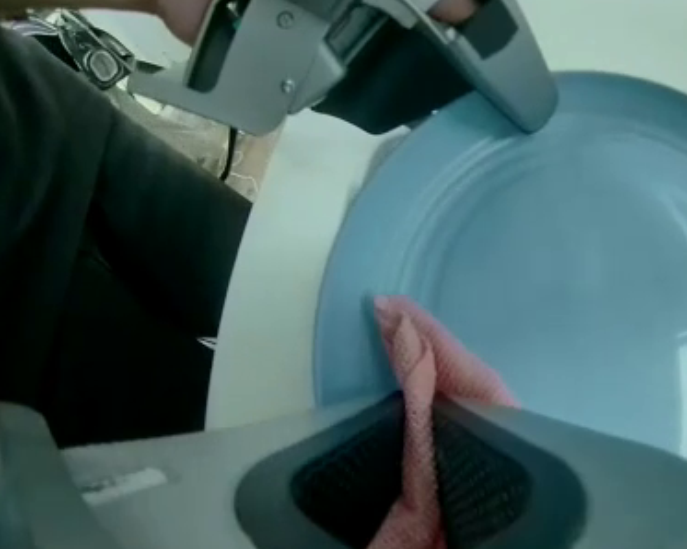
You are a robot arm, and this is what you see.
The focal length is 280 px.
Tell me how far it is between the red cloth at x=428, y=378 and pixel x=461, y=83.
5.1 in
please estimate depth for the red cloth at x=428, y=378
4.1 in
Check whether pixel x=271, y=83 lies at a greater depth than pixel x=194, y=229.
no
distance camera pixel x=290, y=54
3.0 in
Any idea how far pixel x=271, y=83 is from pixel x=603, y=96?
6.2 in
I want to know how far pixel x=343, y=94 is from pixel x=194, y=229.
9.6 in
